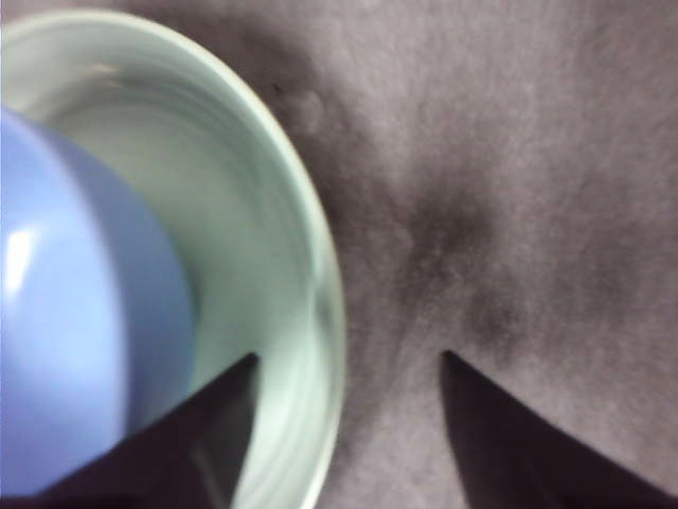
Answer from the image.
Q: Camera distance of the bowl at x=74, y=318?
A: 17.4 cm
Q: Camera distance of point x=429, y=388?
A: 13.9 cm
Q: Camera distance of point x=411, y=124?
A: 14.2 cm
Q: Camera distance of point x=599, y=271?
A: 12.6 cm
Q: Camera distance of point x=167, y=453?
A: 7.7 cm
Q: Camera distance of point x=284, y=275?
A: 14.9 cm
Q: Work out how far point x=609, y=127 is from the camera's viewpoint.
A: 12.5 cm
